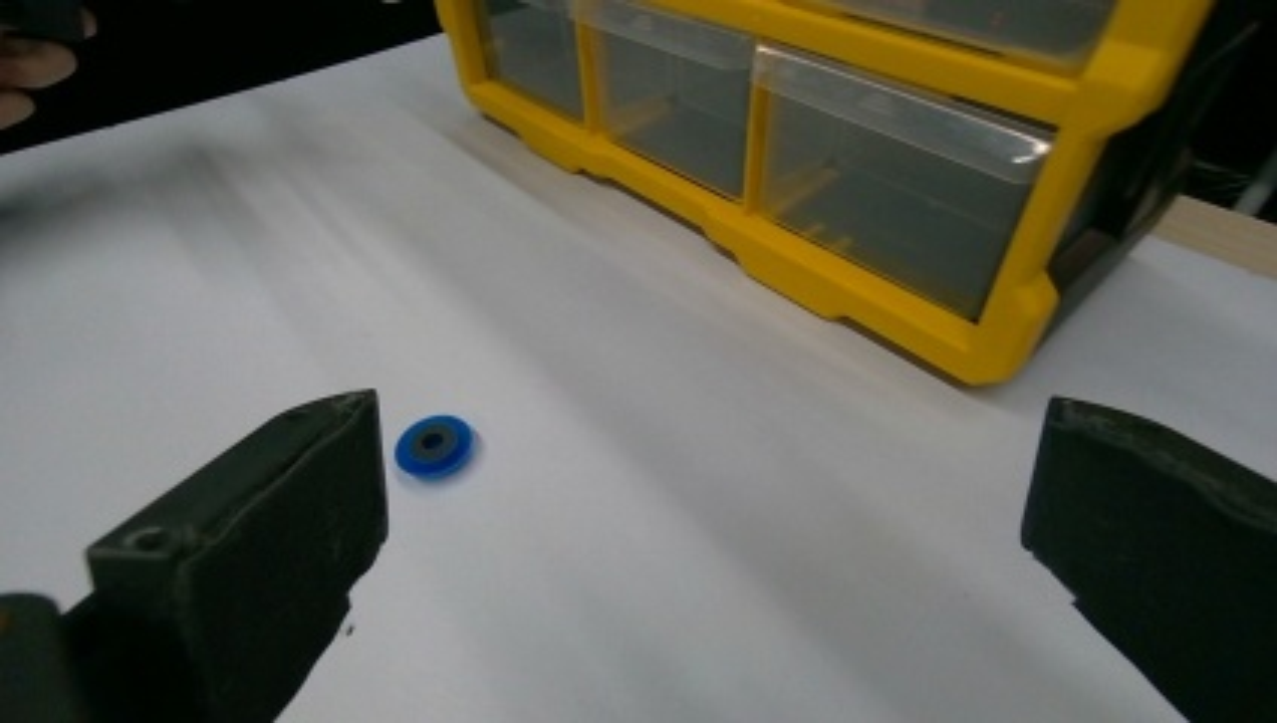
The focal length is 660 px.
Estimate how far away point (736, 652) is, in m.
0.194
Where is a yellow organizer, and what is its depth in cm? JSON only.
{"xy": [865, 137], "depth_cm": 25.3}
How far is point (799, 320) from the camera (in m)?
0.298
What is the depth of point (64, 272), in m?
0.352
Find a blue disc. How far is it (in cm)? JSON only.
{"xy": [438, 444], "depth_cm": 25.5}
